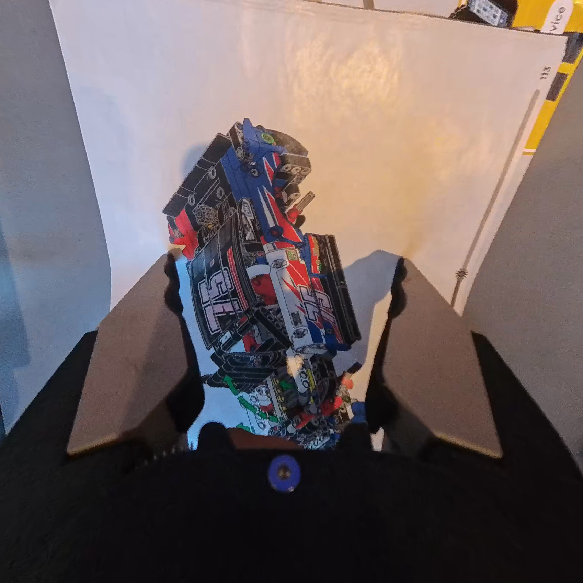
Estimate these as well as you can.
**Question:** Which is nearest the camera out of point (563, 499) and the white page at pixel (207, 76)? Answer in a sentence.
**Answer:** Depth-wise, of point (563, 499) and the white page at pixel (207, 76), the nearer is point (563, 499).

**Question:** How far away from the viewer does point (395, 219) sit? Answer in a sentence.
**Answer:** Relative to the camera, point (395, 219) sits at a depth of 135 mm.

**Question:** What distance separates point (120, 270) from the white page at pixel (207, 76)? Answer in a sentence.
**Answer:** The segment joining point (120, 270) and the white page at pixel (207, 76) has a length of 102 mm.

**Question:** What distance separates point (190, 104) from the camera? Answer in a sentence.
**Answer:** The distance from the camera to point (190, 104) comes out to 110 mm.

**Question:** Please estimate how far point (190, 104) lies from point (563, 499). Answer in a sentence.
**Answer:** The actual distance between point (190, 104) and point (563, 499) is close to 158 mm.

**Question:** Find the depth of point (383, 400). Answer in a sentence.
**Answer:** Point (383, 400) has a depth from the camera of 71 mm.

